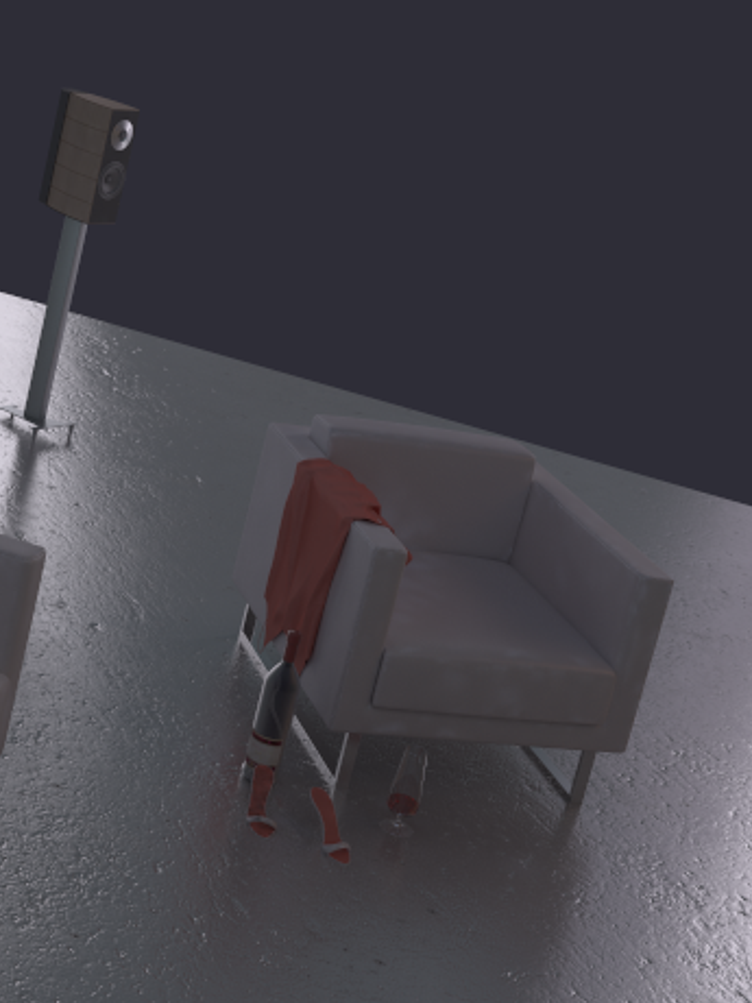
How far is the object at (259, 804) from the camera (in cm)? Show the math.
Endpoints: (262, 764), (262, 836)
Real size ≈ 19.0 cm
Apparent size = 836 − 764 = 72 px
Focal length ≈ 1930 px
Distance from the camera = focal length × real size ÷ apparent size = 1930 × 19.0 ÷ 72 = 509.3 cm
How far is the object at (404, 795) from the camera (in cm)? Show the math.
Endpoints: (418, 746), (394, 833)
Real size ≈ 24.3 cm
Apparent size = √((418 − 394)² + (833 − 746)²) = 90 px
Distance from the camera = focal length × real size ÷ apparent size = 1930 × 24.3 ÷ 90 = 521.1 cm
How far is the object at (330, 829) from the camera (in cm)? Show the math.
Endpoints: (314, 786), (342, 864)
Real size ≈ 21.6 cm
Apparent size = √((342 − 314)² + (864 − 786)²) = 83 px
Distance from the camera = focal length × real size ÷ apparent size = 1930 × 21.6 ÷ 83 = 502.3 cm
